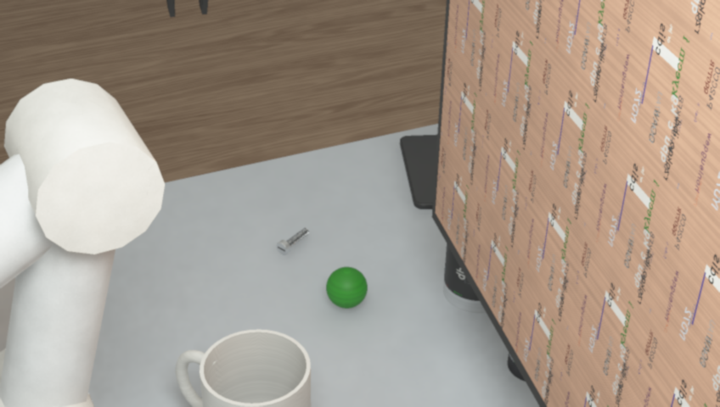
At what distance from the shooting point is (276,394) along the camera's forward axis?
3.006ft

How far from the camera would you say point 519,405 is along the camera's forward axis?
949mm

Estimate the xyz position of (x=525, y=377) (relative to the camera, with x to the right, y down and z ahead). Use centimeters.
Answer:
(12.2, 12.8, 80.4)

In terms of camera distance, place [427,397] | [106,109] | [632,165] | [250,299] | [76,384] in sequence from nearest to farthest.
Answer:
[632,165] < [106,109] < [76,384] < [427,397] < [250,299]

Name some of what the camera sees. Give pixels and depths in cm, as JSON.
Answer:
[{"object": "ball", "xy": [346, 287], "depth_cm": 102.6}, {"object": "mug", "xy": [249, 371], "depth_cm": 90.2}]

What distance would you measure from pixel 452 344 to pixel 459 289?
0.188ft

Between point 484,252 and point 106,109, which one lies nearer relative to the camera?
point 106,109

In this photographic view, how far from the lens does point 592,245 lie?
66.2cm

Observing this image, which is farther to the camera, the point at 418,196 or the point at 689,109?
the point at 418,196

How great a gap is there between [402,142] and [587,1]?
0.67 m

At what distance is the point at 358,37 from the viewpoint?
3.33m

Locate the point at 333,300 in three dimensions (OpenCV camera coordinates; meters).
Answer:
(-0.025, 0.092, 1.036)

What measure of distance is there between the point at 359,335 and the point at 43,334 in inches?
15.83

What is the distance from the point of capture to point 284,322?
103.3 centimetres

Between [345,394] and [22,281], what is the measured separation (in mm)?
371

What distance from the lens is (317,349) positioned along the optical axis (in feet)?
3.29

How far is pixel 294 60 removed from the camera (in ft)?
10.52

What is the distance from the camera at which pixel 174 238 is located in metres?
1.14
